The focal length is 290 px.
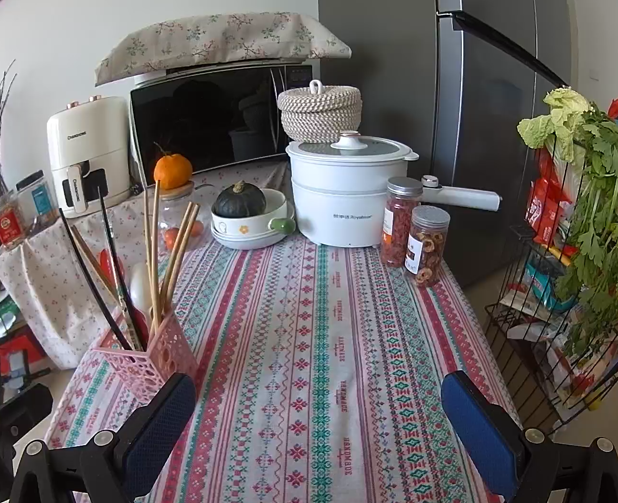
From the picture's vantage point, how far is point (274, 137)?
709 mm

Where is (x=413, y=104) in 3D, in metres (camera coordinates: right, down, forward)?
(0.247, -0.365, 0.622)

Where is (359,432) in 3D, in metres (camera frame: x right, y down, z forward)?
(0.049, 0.176, 0.246)

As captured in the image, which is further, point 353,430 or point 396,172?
point 396,172

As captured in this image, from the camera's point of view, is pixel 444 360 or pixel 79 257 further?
pixel 444 360

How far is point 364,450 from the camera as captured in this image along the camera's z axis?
0.749 feet

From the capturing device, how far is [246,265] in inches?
20.15

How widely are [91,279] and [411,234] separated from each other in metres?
0.419

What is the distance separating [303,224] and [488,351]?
38.5cm

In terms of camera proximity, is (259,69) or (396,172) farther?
(259,69)

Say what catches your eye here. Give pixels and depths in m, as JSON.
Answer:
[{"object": "basket", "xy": [151, 360], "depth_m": 0.229}, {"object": "white electric pot", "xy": [348, 192], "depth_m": 0.466}, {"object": "dark squash", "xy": [247, 214], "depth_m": 0.529}]

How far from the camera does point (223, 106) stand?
0.610 m

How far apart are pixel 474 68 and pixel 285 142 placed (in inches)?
19.48

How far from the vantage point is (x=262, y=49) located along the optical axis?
0.555 meters

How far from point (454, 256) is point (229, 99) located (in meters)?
0.704

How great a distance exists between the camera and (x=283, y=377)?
1.022ft

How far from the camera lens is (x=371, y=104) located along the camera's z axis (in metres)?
0.758

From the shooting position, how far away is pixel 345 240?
0.518 metres
